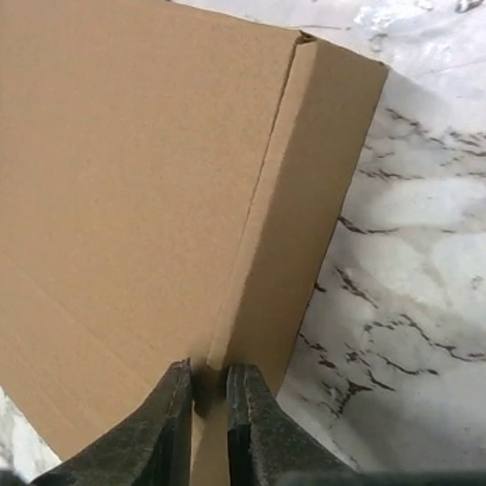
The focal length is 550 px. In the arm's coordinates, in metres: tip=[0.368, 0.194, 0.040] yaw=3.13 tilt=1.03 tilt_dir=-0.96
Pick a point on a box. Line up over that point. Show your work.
Box: at (151, 155)
Going straight down, the gripper lands at: (271, 359)
Offset right in the image ≈ -0.017 m
Offset up in the image ≈ 0.059 m
Image right, in the arm's axes = (cos(yaw), sin(yaw)) = (cos(3.13), sin(3.13)) = (-1.000, 0.012)
Image up, in the arm's axes = (-sin(yaw), cos(yaw)) = (-0.012, -1.000)
Move = offset right × image right + offset up × image up = -0.017 × (-1.000, 0.012) + 0.059 × (-0.012, -1.000) = (0.016, -0.059) m
New position = tip + move = (0.368, 0.194) + (0.016, -0.059) = (0.384, 0.135) m
Distance to move = √(0.016² + (-0.059)²) = 0.061 m
Lined up before moving (within 0.02 m)? 0.061 ≥ 0.02, so no
